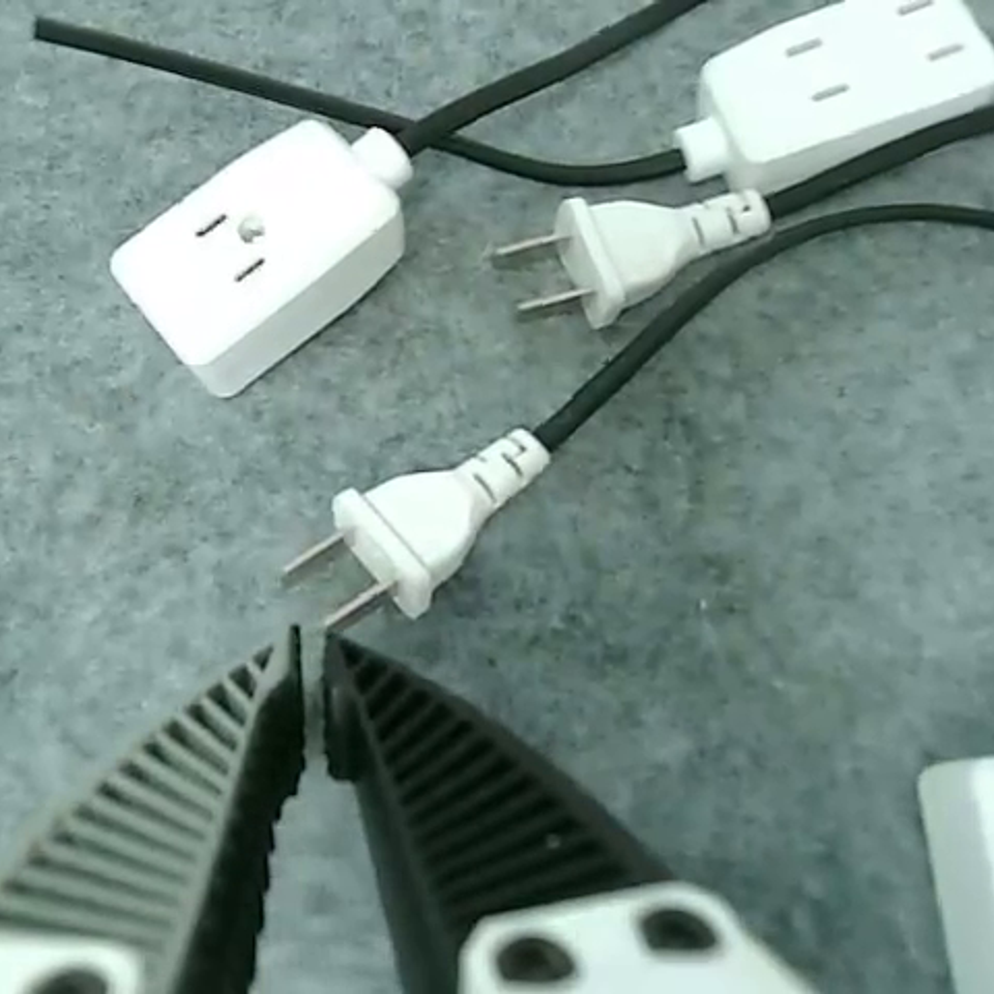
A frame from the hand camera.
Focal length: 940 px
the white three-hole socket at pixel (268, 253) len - 2.0 in.
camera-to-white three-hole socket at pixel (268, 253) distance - 5.9 in.
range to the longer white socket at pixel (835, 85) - 6.2 in.
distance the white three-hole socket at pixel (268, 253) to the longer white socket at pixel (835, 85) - 3.9 in.
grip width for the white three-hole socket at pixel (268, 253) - 1.2 in.
